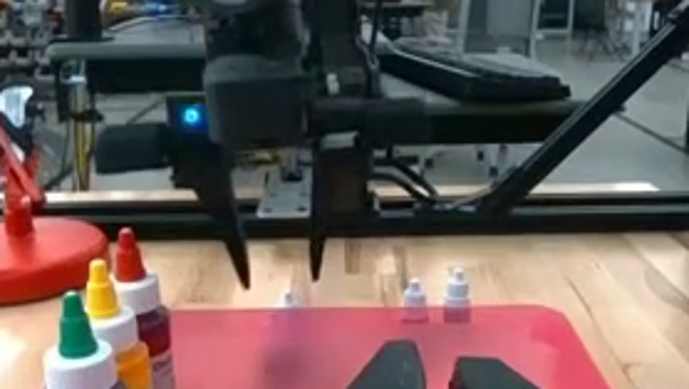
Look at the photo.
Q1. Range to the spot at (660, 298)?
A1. From the lens, the spot at (660, 298) is about 0.64 m away.

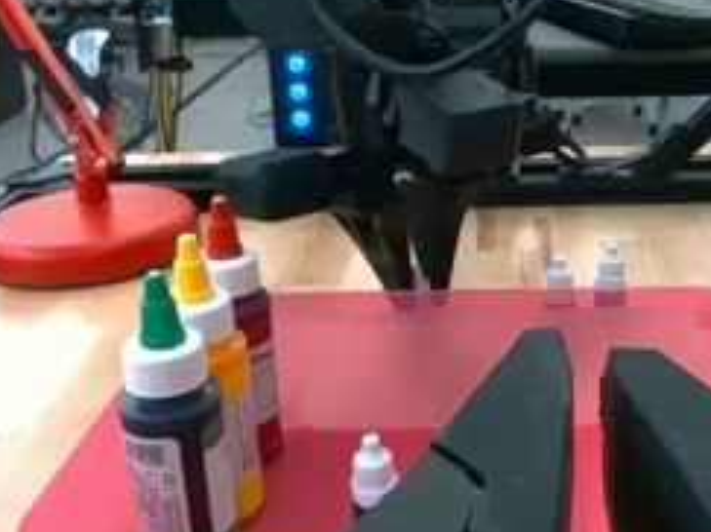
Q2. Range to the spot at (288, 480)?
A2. From the lens, the spot at (288, 480) is about 0.43 m away.

